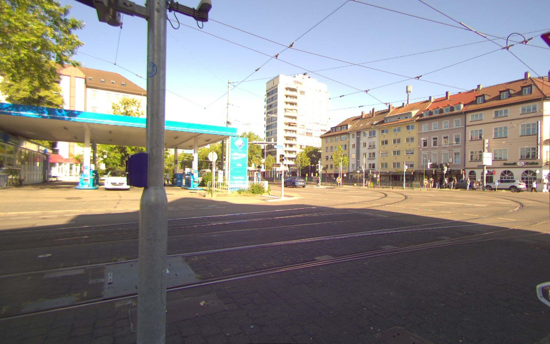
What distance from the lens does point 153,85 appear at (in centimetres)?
177

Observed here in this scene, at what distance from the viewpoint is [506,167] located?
48.8 meters

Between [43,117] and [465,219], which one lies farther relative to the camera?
[43,117]

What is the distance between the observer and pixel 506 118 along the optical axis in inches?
1926

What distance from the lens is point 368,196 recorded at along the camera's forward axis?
19.1m

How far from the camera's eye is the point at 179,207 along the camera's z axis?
39.3ft

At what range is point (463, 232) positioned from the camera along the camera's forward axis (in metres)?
6.97

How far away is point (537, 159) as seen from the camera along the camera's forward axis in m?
45.3

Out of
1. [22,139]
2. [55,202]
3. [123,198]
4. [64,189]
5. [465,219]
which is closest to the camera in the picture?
[465,219]

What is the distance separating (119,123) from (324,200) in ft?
50.6

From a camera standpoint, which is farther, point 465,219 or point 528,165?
point 528,165

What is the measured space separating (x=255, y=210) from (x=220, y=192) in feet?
26.5

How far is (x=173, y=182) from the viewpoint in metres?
31.1

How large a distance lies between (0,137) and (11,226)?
20307mm

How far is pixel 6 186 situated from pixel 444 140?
233ft

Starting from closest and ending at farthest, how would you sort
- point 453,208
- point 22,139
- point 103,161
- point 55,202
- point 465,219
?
point 465,219 → point 453,208 → point 55,202 → point 22,139 → point 103,161

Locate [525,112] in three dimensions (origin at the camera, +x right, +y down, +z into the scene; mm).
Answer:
(41154, -9816, 46662)

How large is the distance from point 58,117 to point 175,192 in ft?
28.8

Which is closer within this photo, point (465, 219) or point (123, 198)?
point (465, 219)

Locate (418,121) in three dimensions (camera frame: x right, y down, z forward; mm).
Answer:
(31508, -11271, 63057)

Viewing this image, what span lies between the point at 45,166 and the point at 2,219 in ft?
118

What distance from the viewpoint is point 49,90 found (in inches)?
1748

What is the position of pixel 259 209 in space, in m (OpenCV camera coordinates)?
(-0.69, 1.32, 11.05)
